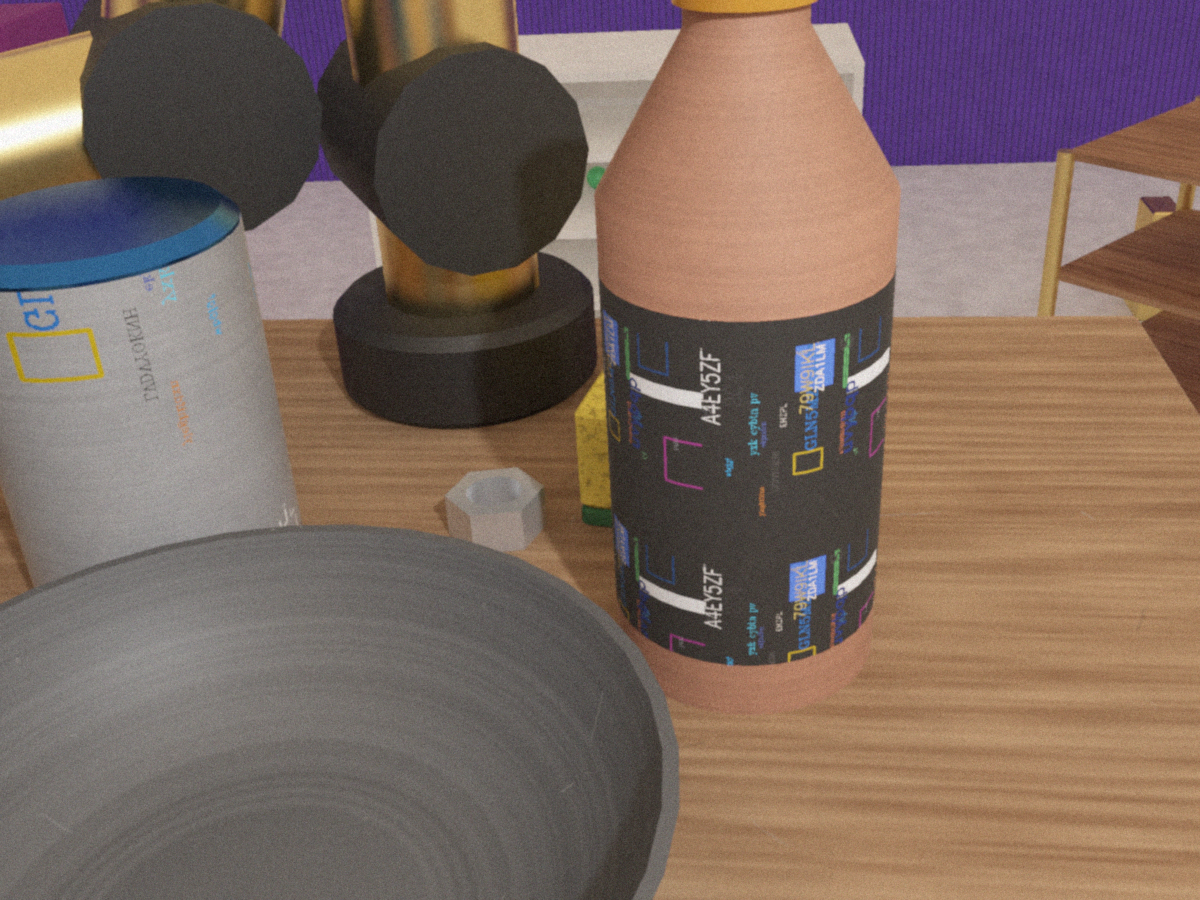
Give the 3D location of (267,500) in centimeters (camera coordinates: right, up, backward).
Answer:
(-8.9, -1.4, -33.8)

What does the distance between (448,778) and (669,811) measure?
7.8cm

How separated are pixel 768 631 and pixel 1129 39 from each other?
376.0 centimetres

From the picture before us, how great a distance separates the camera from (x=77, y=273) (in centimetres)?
28.4

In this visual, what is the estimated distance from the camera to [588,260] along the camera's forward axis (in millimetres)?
2430

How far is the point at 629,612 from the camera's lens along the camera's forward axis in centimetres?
31.2

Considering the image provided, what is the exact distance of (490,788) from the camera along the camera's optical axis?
0.272 meters

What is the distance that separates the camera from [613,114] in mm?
2332

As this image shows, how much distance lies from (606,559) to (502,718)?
9.3 centimetres

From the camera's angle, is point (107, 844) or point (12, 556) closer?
point (107, 844)

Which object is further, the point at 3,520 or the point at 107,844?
the point at 3,520

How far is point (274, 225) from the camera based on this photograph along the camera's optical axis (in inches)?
141.80

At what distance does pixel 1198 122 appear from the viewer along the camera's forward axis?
4.872ft

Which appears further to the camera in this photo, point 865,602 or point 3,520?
point 3,520

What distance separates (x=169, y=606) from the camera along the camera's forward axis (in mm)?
297

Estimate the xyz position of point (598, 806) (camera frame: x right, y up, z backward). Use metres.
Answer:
(0.000, -0.070, -0.248)

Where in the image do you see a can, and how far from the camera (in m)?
(133, 374), 0.297 m

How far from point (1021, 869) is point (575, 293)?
257mm
